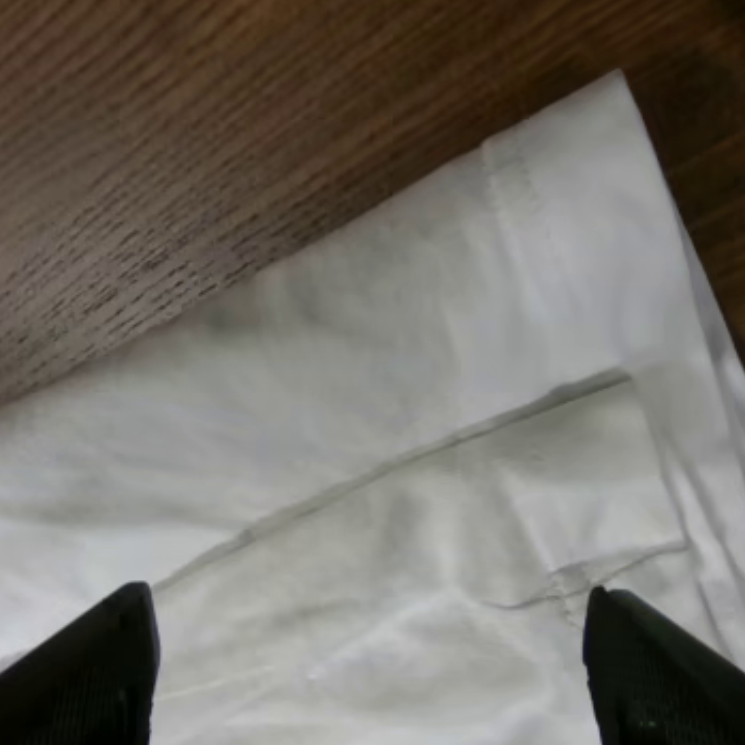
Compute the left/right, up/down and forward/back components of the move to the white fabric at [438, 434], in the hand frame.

1.0 cm to the right, then 0.2 cm up, then 4.8 cm forward

